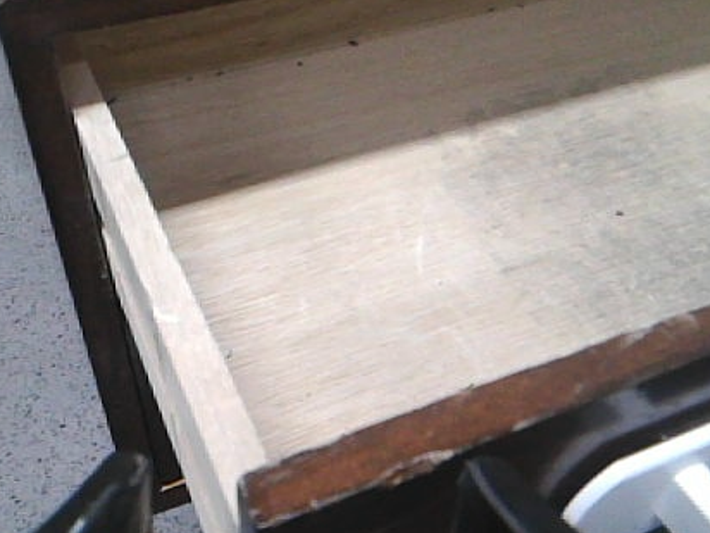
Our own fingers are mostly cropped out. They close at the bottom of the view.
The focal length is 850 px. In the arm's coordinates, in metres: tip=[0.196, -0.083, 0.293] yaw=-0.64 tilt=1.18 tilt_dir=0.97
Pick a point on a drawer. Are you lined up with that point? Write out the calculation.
Drawer: at (424, 207)
Spot straight below the gripper: (301, 514)
Offset right in the image ≈ 0.036 m
Offset up in the image ≈ 0.150 m
Image right, in the arm's axes = (cos(yaw), sin(yaw)) = (cos(-0.64), sin(-0.64)) = (0.802, -0.597)
Image up, in the arm's axes = (-sin(yaw), cos(yaw)) = (0.597, 0.802)
Move = offset right * image right + offset up * image up = 0.036 * (0.802, -0.597) + 0.150 * (0.597, 0.802) = (0.118, 0.099) m
New position = tip + move = (0.196, -0.083) + (0.118, 0.099) = (0.314, 0.016) m
Length of the move = sqrt(0.118^2 + 0.099^2) = 0.154 m
Lined up (within 0.02 m)? 0.154 >= 0.02, so no
